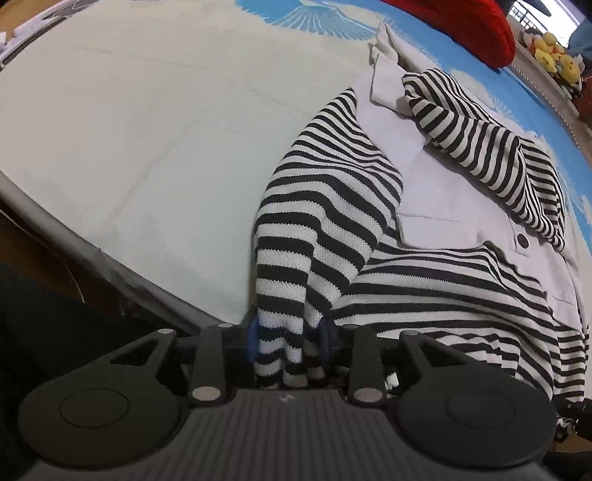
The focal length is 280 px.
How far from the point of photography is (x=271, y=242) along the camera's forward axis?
0.148 meters

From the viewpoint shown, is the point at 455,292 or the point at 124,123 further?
the point at 124,123

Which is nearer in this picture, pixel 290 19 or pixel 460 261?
pixel 460 261

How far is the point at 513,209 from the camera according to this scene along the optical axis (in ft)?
0.845

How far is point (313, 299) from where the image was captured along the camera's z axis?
0.148 metres

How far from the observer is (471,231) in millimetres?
221

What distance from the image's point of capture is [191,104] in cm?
22.4

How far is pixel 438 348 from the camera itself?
0.263ft

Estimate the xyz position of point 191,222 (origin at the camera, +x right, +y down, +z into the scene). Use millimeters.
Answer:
(-69, -18, 184)

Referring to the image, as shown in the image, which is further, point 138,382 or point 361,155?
point 361,155

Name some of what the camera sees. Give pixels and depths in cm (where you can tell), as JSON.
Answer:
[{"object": "red folded blanket", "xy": [462, 22]}, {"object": "striped sleeve", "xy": [488, 147], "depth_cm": 24.6}, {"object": "bed sheet", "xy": [140, 122], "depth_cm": 20.6}]

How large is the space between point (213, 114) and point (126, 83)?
120mm

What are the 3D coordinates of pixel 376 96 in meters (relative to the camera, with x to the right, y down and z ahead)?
(0.097, -0.170, 0.267)

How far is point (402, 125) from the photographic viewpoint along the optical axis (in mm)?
262

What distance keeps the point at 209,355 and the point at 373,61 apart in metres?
0.422

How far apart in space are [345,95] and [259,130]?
0.106 meters

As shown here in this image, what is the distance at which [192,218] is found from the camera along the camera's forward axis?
0.609 feet

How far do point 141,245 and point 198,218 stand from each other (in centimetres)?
4.5
